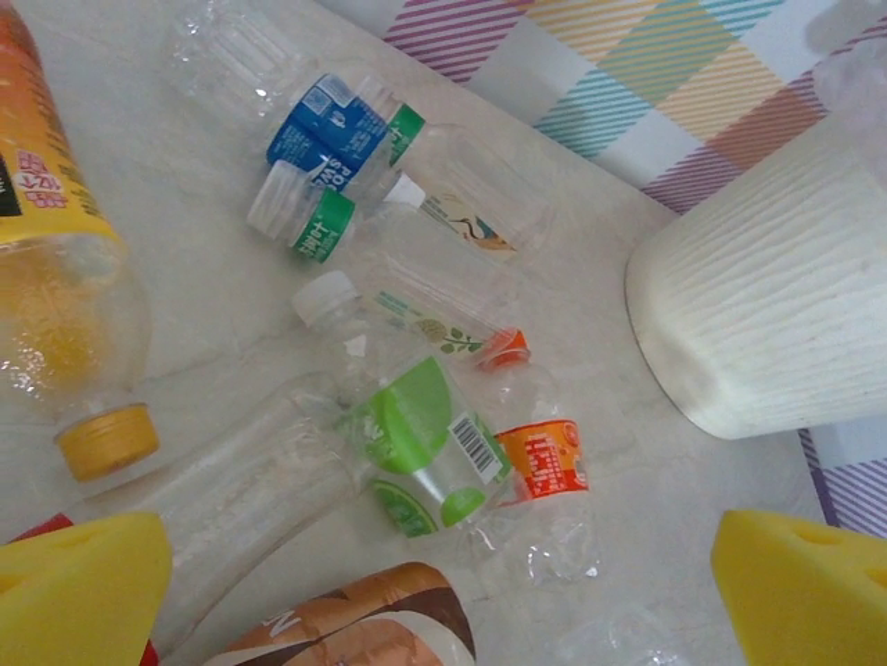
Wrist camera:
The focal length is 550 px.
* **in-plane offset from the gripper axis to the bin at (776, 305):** Right by 253 mm, down by 84 mm
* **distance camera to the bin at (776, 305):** 399 mm
